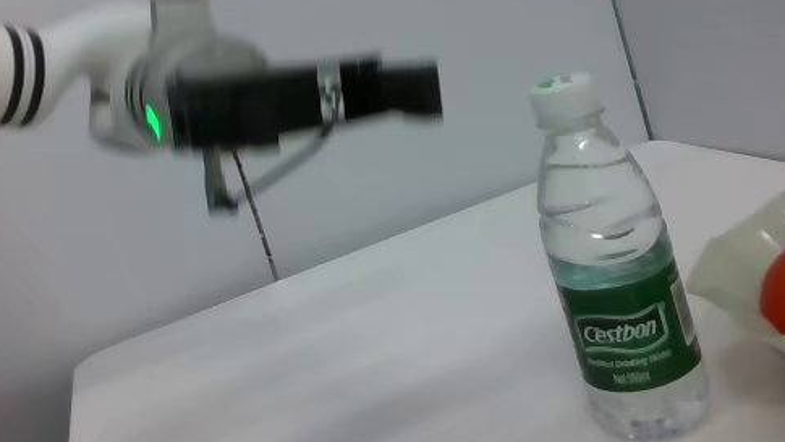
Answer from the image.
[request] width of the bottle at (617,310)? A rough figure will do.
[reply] approximately 0.06 m
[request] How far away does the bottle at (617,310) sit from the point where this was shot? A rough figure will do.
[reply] approximately 0.46 m
